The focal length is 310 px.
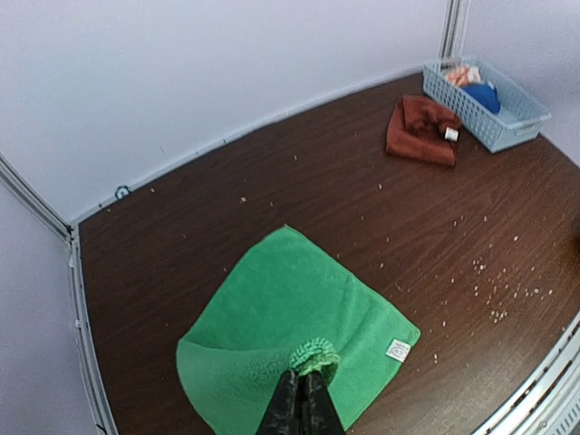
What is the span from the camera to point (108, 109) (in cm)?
48.6

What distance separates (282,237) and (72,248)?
49.6 centimetres

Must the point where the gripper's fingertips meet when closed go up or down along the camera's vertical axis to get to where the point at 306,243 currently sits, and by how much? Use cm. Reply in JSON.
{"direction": "up", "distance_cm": 2.6}

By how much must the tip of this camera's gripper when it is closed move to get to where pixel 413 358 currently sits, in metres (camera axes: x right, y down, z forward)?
(0.158, 0.128, 0.279)

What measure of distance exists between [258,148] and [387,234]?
328 millimetres

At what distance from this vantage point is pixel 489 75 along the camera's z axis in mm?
653

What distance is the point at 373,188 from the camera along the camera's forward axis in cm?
54.0

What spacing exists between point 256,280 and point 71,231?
0.503m

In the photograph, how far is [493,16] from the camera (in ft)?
1.915

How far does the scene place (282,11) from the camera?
517 mm

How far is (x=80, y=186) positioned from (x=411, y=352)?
0.719 metres

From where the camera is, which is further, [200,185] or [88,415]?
[200,185]

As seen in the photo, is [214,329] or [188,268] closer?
[214,329]

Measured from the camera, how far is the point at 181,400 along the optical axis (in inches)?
14.41

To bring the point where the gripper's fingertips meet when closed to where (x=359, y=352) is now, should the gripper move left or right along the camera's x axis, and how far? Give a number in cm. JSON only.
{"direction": "right", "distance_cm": 8.2}

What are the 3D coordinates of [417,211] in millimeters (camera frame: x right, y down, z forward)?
(209, -26, 504)

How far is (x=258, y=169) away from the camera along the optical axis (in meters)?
0.598

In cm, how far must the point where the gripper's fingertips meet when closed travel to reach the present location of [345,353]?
32.2

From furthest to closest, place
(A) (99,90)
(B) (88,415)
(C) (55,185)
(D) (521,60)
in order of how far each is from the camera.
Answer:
(D) (521,60) → (C) (55,185) → (A) (99,90) → (B) (88,415)

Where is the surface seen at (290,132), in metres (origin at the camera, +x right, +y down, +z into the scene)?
(-0.016, -0.207, 0.652)

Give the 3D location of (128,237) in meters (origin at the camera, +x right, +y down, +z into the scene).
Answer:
(-0.333, 0.022, 0.538)

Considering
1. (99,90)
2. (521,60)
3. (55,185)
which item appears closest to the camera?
(99,90)

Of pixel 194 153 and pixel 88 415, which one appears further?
pixel 194 153

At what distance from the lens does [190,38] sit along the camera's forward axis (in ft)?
1.561

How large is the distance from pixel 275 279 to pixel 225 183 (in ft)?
0.776

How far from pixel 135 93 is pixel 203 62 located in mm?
147

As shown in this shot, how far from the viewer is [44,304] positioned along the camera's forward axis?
414 mm
